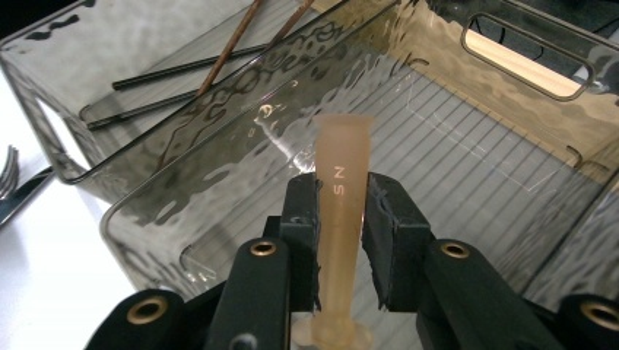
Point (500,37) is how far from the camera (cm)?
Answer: Point (500,37) sits about 21 centimeters away.
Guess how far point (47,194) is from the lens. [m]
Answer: 0.25 meters or so.
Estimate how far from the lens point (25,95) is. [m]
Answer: That's 0.21 meters.
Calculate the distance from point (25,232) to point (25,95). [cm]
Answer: 11 centimeters
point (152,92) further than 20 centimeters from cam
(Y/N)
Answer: Y
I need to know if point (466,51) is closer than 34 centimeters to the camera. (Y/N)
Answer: Y
